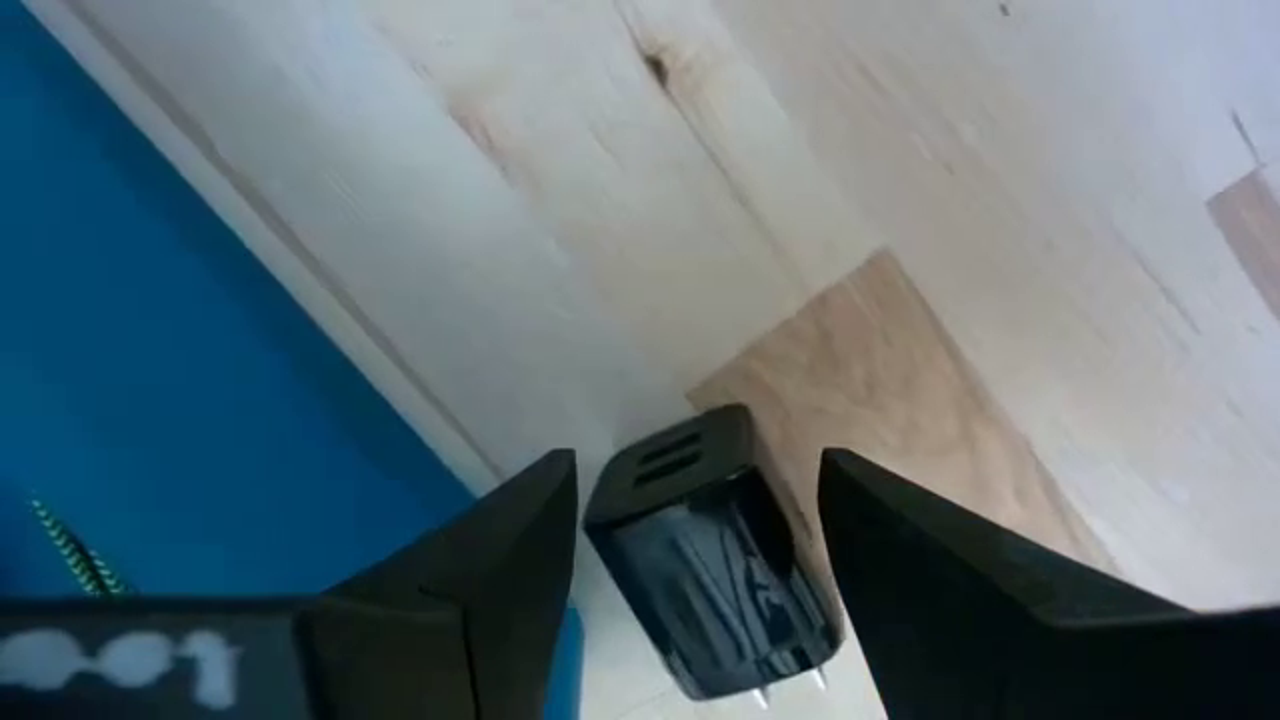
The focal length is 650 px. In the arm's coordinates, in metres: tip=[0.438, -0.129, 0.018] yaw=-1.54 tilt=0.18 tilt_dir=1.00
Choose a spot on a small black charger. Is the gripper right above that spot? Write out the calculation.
Small black charger: pixel (705, 557)
Going straight down, the gripper lands at: (705, 478)
Gap right in the picture ≈ 0.001 m
Gap up in the picture ≈ -0.008 m
Picture right, in the arm's axes = (cos(yaw), sin(yaw)) = (cos(-1.54), sin(-1.54)) = (0.031, -1.000)
Picture up, in the arm's axes = (-sin(yaw), cos(yaw)) = (1.000, 0.031)
Move = gap right × picture right + gap up × picture up = 0.001 × (0.031, -1.000) + (-0.008) × (1.000, 0.031) = (-0.008, -0.001) m
Goal = tip + move = (0.438, -0.129) + (-0.008, -0.001) = (0.430, -0.130) m
Distance to move = √((-0.008)² + (-0.001)²) = 0.008 m
Lined up (within 0.02 m)? 0.008 < 0.02, so yes
